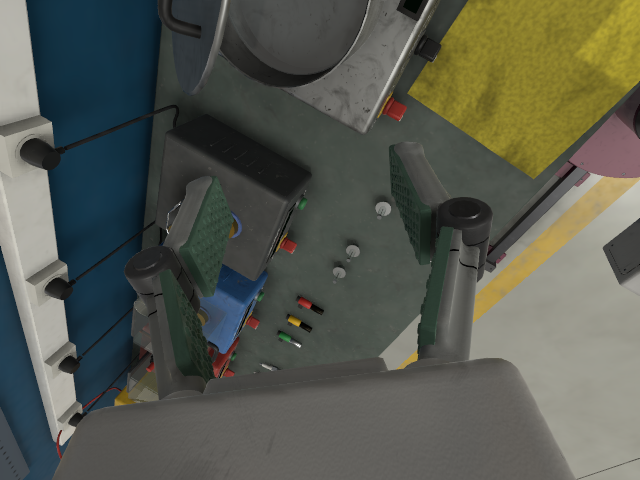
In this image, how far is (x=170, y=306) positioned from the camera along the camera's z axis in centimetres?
10.1

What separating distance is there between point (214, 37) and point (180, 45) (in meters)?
0.126

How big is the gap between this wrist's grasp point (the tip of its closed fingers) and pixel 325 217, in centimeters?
59.4

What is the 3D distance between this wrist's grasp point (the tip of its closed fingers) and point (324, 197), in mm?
572

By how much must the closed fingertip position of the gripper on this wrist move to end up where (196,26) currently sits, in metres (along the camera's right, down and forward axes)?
(-0.094, -0.152, 0.137)

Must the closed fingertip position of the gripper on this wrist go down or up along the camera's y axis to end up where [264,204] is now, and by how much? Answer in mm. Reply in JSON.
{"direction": "up", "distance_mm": 41}

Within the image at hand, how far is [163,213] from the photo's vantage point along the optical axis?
71.7cm

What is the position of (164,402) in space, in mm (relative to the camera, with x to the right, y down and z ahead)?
(-27, 28, 64)

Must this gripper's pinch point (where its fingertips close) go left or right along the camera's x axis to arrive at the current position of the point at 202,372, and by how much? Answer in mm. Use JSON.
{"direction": "left", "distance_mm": 24}

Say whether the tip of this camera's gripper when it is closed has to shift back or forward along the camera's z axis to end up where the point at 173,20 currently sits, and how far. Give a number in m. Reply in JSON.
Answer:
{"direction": "forward", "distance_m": 0.127}

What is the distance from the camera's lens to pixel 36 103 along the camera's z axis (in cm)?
48.5

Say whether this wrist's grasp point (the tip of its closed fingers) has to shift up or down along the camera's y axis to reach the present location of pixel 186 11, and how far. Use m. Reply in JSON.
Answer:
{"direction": "up", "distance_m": 0.192}

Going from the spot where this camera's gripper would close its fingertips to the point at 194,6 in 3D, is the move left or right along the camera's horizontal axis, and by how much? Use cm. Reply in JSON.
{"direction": "left", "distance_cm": 10.2}

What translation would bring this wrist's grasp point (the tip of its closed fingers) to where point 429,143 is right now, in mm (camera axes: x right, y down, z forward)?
(185, -139, 443)

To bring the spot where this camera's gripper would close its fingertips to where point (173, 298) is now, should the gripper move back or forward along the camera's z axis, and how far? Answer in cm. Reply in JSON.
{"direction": "back", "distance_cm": 5.4}

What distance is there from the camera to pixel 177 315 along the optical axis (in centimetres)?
9.8

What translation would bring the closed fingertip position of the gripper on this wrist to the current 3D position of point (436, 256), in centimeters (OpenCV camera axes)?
(3.7, 2.4, -5.8)

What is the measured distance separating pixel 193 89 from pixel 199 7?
0.208 ft

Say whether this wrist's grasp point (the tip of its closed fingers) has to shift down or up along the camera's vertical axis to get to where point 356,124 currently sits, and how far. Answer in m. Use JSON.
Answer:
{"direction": "up", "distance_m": 0.148}

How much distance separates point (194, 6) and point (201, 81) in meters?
0.069
